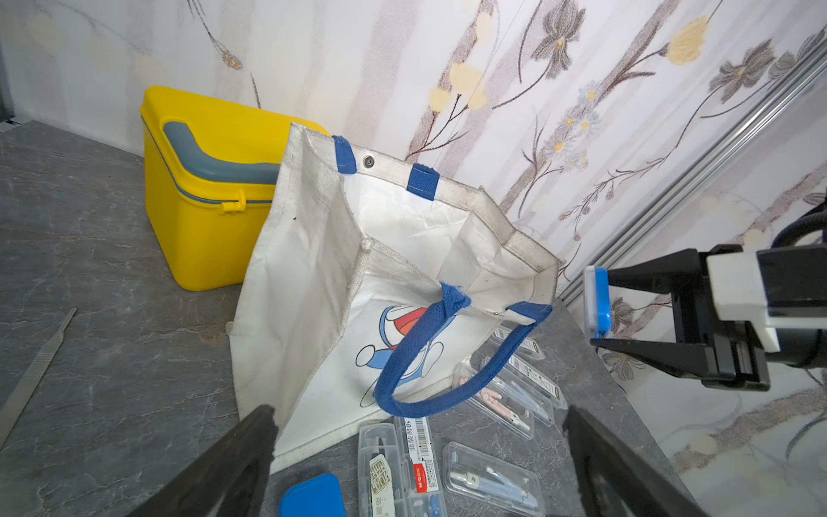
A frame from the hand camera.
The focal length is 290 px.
Q1. The canvas bag near <392, 268> is on the left or the right of the end effector? Use a full sentence.
A1. Measured against the claw, the canvas bag near <392, 268> lies left.

Q2. How much more must the gripper move forward for its fingers to be level with the blue handle near <443, 309>? Use a full sentence.
A2. Along where the gripper points, the separation between its tips and the blue handle near <443, 309> is 4 inches.

Q3. how do i move the hand so it points straight at the yellow plastic box near <213, 155>, left/right and up/down
Use a full sentence.
A3. The gripper is lined up with the yellow plastic box near <213, 155> once it moves 7 inches left and 2 inches up.

Q4. What's the along-axis gap between the gripper tips and the canvas bag near <392, 268>? Use a full sentence.
A4. Counting only the direction the gripper points, the canvas bag near <392, 268> is ahead of the jaw tips by 3 inches.

Q5. gripper to the blue handle near <443, 309>: go left or go right? Use a full sentence.
A5. Relative to the gripper, the blue handle near <443, 309> is on the right.

